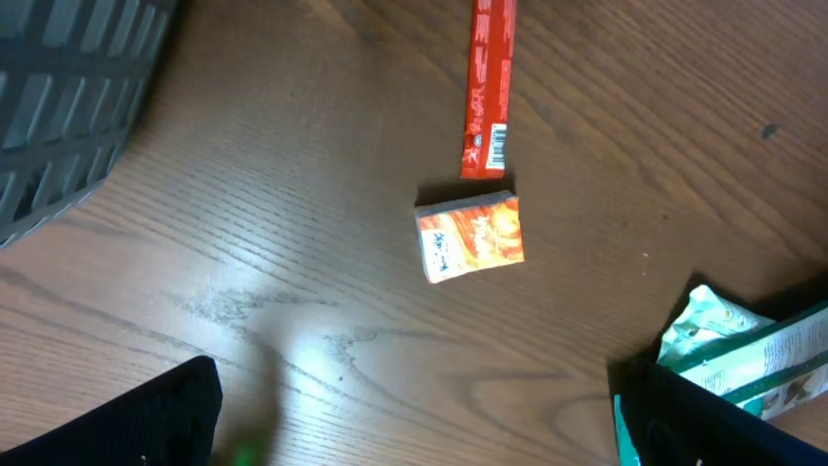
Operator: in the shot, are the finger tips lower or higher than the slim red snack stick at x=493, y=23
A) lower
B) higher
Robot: A
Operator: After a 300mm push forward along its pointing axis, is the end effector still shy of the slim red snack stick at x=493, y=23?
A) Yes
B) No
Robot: B
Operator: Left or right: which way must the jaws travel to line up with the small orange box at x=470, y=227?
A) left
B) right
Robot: B
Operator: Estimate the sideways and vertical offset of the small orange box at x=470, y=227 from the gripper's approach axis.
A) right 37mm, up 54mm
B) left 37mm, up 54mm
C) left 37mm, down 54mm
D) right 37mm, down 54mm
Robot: D
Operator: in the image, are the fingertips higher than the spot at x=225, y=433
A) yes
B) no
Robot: A
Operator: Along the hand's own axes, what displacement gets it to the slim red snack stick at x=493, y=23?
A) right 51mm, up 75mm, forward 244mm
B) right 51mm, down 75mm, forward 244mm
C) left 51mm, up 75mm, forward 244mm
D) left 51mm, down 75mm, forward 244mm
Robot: A
